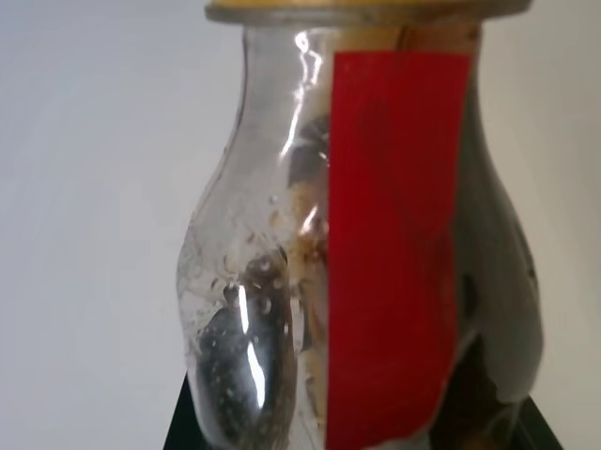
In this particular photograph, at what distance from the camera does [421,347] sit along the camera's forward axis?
0.308 feet

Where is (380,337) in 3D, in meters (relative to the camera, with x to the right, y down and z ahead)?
(0.019, 0.026, 0.085)

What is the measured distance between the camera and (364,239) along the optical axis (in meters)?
0.146

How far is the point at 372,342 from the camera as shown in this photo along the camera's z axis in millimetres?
81

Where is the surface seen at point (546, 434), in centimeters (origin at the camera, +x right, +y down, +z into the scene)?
(3.7, 3.2, 5.5)

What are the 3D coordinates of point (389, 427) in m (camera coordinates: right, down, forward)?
(0.013, 0.030, 0.055)

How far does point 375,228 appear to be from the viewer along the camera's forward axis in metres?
0.150

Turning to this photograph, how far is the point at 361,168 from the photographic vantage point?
15.3 cm

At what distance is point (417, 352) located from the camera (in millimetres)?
82

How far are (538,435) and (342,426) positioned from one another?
29 mm

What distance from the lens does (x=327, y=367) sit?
67 mm

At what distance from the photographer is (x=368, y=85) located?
0.514 feet

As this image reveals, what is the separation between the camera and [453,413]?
5.7 centimetres
